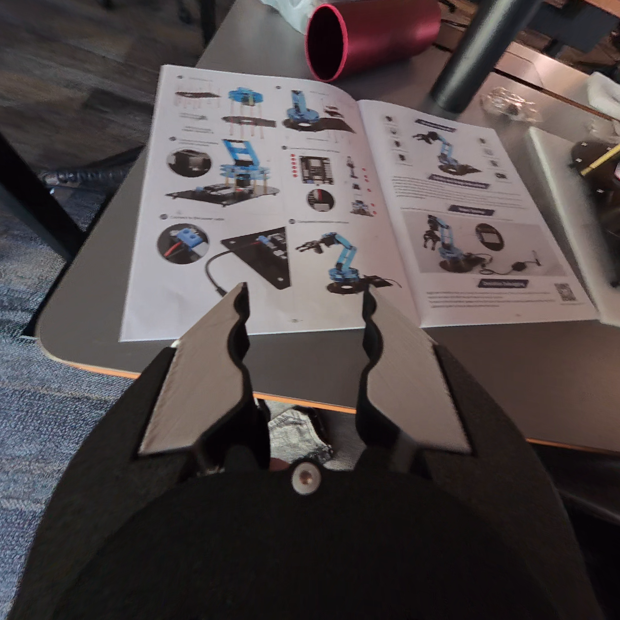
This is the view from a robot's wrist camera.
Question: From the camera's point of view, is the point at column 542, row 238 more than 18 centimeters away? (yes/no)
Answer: Yes.

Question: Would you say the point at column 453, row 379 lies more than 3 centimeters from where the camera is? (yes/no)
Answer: Yes.

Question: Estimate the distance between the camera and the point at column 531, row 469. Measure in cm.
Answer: It's about 5.7 centimeters away.

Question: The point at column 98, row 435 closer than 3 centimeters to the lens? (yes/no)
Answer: No.

